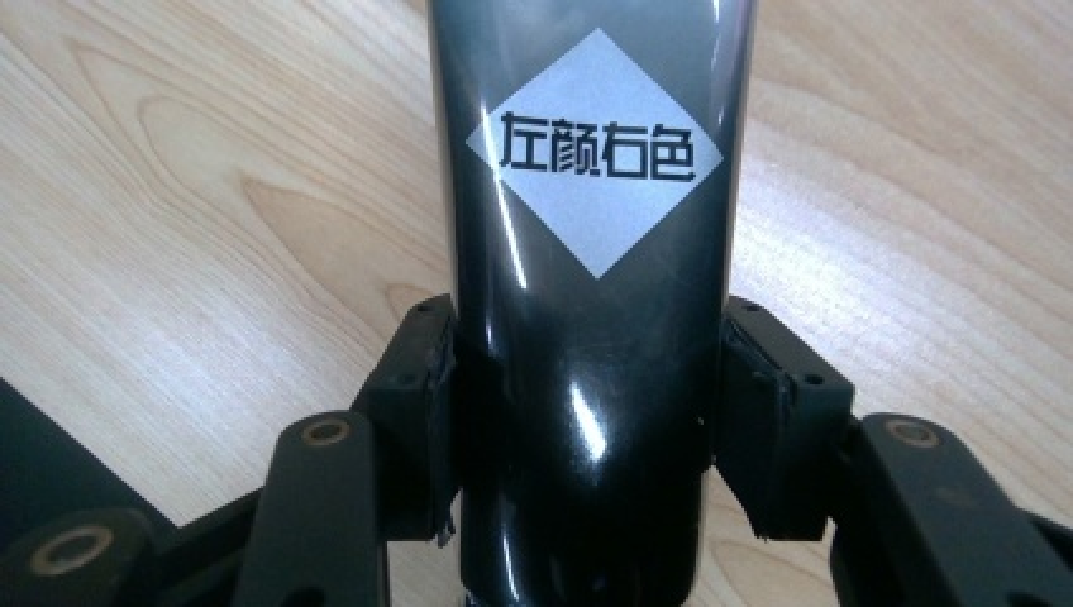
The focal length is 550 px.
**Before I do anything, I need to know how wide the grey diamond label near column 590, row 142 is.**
2.5cm

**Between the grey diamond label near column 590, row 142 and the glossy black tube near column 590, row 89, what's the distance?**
0.7cm

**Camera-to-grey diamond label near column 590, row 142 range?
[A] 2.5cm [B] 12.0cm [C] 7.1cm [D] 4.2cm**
[C]

